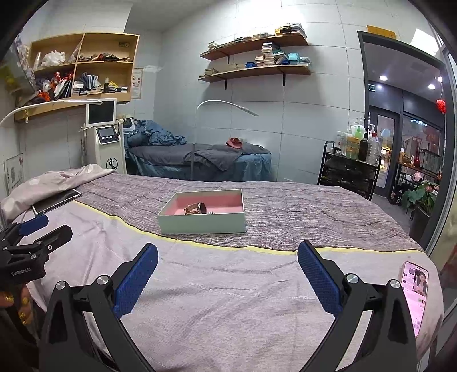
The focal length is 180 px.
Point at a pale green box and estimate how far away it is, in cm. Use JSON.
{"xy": [200, 225], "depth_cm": 37.4}
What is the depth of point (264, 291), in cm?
21.6
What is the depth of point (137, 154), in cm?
174.9
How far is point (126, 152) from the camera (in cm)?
185.3
